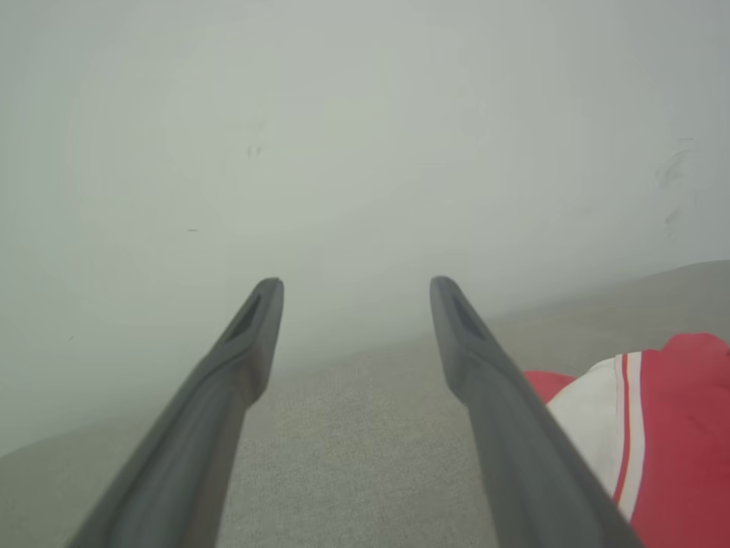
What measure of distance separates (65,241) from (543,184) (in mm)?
722

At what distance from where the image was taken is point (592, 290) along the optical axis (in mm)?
716

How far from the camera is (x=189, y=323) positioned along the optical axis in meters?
0.562

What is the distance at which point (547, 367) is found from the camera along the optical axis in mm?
377

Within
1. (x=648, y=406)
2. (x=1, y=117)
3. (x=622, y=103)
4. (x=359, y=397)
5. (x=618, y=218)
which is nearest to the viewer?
(x=648, y=406)

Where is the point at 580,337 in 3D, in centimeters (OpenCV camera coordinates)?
(24.6, 7.2, 42.1)

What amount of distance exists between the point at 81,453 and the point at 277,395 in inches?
7.97

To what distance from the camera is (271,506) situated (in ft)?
0.928

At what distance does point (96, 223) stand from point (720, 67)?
41.72 inches

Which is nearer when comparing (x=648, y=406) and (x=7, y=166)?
(x=648, y=406)

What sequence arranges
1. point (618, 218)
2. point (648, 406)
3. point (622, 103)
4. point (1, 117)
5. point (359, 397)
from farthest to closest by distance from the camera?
point (618, 218) → point (622, 103) → point (1, 117) → point (359, 397) → point (648, 406)

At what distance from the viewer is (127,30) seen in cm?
42.8

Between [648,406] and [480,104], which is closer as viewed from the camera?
[648,406]

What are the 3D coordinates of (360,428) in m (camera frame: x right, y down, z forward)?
(-0.005, 0.141, 0.344)

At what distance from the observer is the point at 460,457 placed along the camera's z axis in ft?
0.972

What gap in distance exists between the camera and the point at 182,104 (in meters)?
0.467

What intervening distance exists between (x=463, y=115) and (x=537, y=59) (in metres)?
0.146

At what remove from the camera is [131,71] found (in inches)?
17.43

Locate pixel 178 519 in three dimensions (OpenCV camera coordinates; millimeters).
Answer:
(-27, 36, 54)

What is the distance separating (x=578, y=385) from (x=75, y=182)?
603mm

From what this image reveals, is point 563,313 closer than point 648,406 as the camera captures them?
No

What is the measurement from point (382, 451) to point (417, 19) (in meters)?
0.532

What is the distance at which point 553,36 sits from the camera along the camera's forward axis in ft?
1.772
